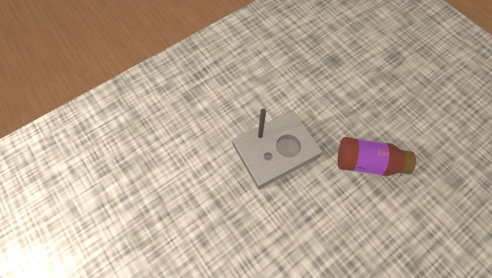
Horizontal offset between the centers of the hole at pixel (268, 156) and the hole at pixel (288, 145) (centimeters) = 3
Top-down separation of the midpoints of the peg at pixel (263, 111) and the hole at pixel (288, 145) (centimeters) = 4
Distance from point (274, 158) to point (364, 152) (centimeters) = 11
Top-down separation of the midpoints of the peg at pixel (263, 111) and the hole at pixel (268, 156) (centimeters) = 3
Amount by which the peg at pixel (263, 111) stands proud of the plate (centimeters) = 7
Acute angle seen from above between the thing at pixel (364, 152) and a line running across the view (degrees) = 9
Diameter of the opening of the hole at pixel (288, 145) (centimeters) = 3
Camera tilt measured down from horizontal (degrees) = 66
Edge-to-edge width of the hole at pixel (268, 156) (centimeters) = 1
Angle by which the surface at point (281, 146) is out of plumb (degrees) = 90
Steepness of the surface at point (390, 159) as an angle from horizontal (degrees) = 23
